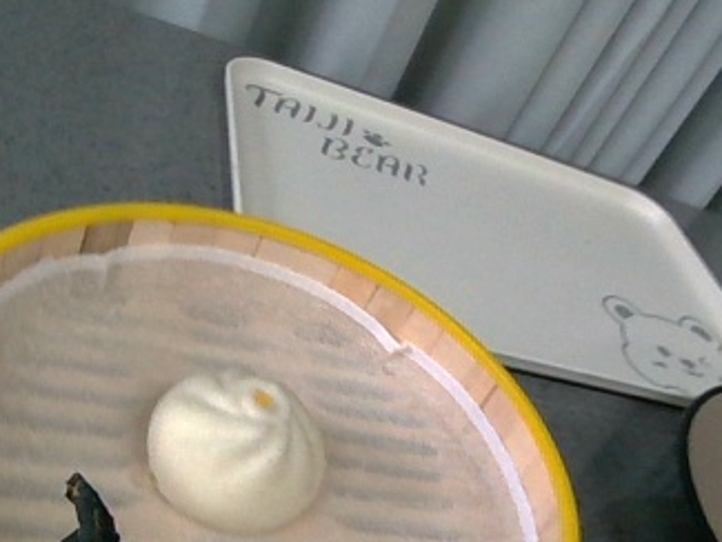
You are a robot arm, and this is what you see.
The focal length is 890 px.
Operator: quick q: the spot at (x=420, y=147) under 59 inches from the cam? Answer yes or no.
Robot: yes
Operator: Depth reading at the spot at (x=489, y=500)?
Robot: about 12.3 inches
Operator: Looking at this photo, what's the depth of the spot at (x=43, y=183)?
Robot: about 17.1 inches
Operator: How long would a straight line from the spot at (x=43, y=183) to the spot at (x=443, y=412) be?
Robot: about 8.9 inches
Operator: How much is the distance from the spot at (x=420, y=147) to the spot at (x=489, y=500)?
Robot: about 16.1 inches
